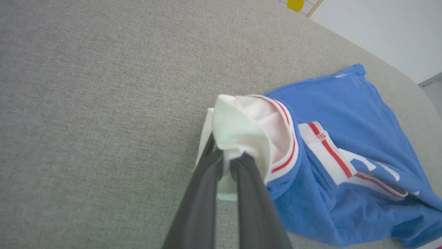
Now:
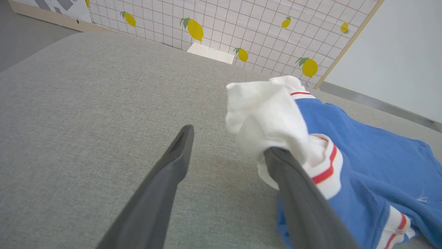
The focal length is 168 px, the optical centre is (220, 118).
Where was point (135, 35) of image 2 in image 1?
out of view
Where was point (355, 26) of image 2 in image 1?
out of view
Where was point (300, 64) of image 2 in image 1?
out of view
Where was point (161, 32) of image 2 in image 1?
out of view
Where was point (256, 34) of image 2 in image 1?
out of view
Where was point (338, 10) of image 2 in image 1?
out of view
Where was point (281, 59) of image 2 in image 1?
out of view
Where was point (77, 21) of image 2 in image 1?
out of view
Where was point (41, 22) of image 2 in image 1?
out of view
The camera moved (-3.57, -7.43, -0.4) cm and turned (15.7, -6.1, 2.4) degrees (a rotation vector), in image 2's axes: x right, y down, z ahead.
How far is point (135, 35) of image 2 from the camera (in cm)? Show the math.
Match in image 1: out of view, so can't triangulate
Estimated depth ≈ 88.1 cm
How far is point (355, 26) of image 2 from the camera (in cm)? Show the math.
Match in image 1: out of view, so can't triangulate
Estimated depth ≈ 66.2 cm
